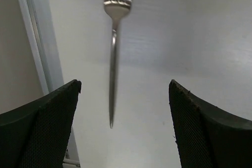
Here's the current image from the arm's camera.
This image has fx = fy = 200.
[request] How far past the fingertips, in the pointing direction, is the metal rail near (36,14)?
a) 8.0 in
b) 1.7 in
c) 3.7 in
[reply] c
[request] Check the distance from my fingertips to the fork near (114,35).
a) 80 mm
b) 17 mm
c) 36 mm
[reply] a
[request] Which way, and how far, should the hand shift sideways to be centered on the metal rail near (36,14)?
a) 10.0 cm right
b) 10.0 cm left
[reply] b
